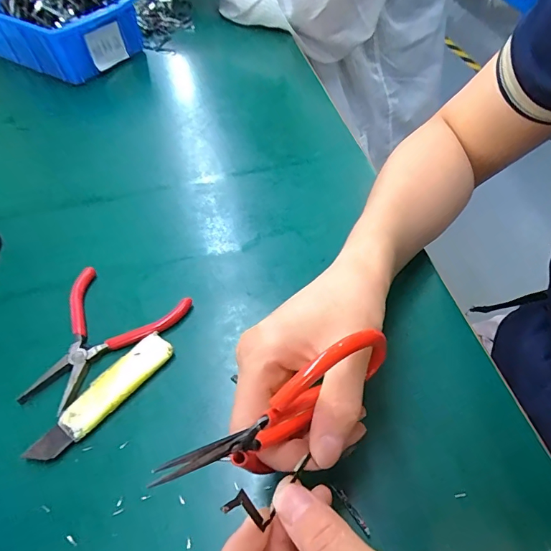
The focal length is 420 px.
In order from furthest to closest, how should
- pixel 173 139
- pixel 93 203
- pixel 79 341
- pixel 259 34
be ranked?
pixel 259 34 → pixel 173 139 → pixel 93 203 → pixel 79 341

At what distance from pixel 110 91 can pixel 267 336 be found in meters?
0.52

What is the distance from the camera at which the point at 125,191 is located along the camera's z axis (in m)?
0.44

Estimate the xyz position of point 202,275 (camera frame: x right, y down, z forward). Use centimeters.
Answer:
(-5.9, 0.2, 36.0)

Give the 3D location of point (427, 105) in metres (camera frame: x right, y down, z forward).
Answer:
(0.318, -0.346, 0.875)

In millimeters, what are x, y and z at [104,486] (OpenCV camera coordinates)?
(-101, 127, 253)

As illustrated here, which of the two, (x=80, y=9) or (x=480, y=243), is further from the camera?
(x=80, y=9)

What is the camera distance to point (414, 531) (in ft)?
0.70

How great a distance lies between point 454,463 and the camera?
237 millimetres

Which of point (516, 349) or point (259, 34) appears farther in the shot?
point (259, 34)

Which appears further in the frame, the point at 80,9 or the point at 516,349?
the point at 80,9

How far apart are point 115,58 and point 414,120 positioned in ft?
1.83

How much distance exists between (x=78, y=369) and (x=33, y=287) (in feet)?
0.34

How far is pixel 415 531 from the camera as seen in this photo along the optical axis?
21.5 centimetres

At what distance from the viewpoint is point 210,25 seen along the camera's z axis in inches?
28.12

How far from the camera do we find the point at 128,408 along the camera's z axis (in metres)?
0.28

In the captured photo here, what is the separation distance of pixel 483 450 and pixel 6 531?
0.926ft

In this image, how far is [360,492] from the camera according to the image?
0.23 meters

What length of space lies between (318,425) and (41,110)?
549 millimetres

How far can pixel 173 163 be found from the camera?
0.46 m

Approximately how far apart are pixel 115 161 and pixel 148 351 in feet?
0.81

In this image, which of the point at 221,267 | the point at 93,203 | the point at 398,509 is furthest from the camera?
the point at 93,203

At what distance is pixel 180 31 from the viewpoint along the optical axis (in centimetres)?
69.9
